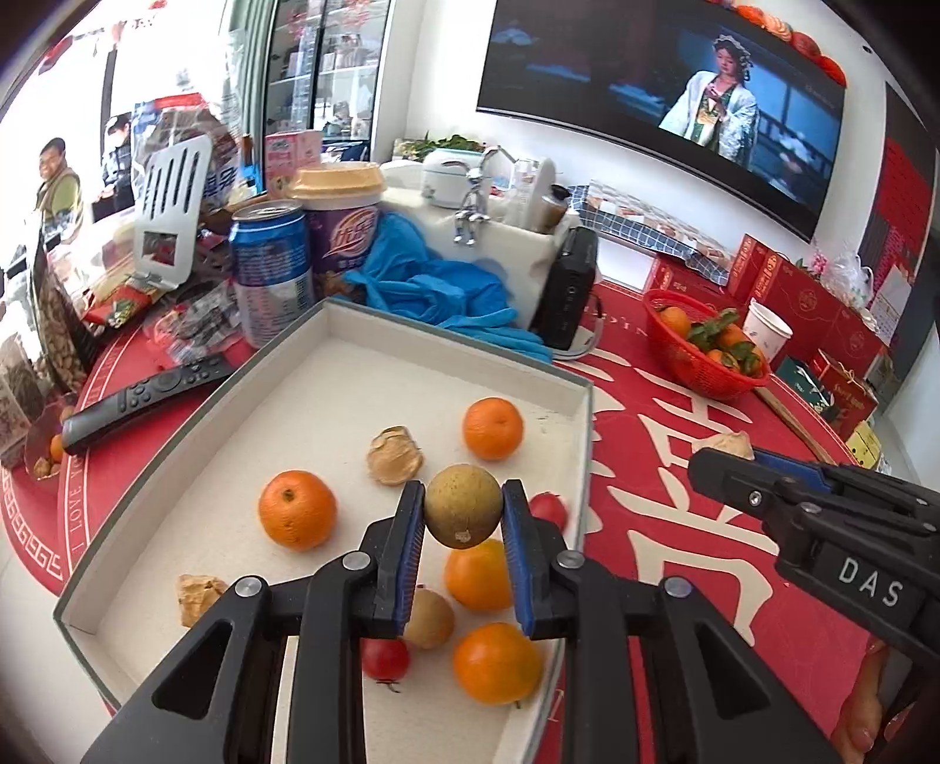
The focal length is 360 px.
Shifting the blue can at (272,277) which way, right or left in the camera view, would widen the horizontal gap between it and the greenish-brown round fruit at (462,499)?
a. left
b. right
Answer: a
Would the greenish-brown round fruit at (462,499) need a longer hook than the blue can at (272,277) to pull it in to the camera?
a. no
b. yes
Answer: a
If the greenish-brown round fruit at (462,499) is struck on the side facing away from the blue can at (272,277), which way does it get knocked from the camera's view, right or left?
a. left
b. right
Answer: a
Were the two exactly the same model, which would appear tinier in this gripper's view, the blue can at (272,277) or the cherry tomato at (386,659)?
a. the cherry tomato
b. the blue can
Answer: b
